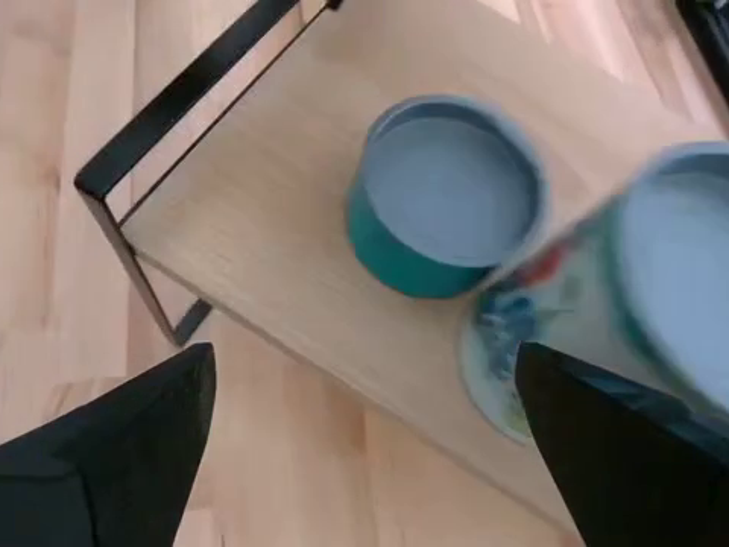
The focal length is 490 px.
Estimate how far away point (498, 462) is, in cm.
16.3
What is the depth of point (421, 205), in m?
0.167
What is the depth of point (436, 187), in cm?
17.0
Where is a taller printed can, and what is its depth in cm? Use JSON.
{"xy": [667, 294], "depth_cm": 11.0}
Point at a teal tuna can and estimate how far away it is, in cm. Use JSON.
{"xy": [447, 196], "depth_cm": 17.0}
